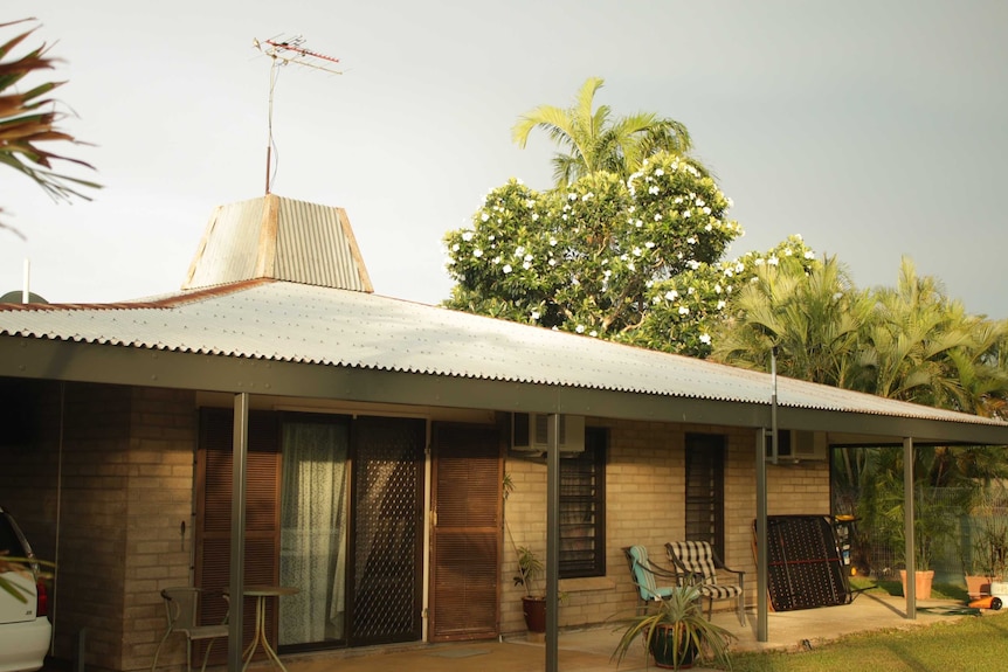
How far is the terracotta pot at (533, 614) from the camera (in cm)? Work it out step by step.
Endpoints: (533, 596), (533, 632)
True span ≈ 36.7 cm
Span in pixels = 632 - 596 = 36 px
Focal length ≈ 1190 px
Depth = focal length × true span / span in pixels = 1190 × 36.7 / 36 = 1213.1 cm
